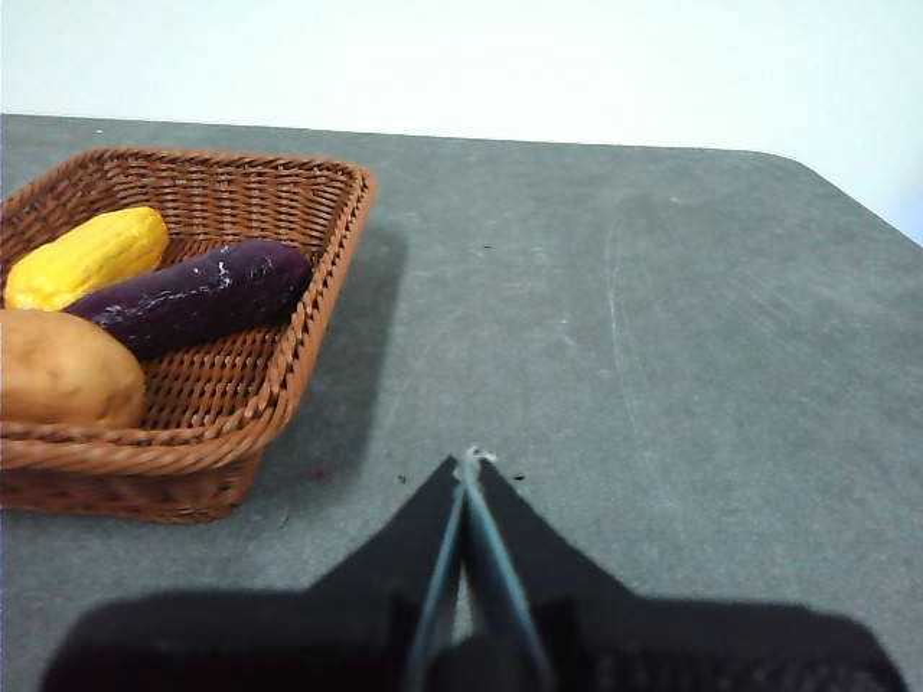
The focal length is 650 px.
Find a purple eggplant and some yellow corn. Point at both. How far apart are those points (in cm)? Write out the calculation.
Purple eggplant: pixel (238, 287), depth ≈ 32.9 cm
Yellow corn: pixel (120, 245), depth ≈ 35.5 cm
Difference across the image ≈ 7.7 cm
Depth difference = 35.5 - 32.9 = 2.6 cm
Total distance = √(difference across the image² + depth difference²) = √(7.7² + 2.6²) = 8.1 cm
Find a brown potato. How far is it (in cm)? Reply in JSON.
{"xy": [65, 371], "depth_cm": 23.8}
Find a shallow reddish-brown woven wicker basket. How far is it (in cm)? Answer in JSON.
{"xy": [222, 397], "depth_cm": 30.9}
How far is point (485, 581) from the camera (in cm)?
10.0
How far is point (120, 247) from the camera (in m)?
0.354
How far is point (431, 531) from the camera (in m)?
0.094
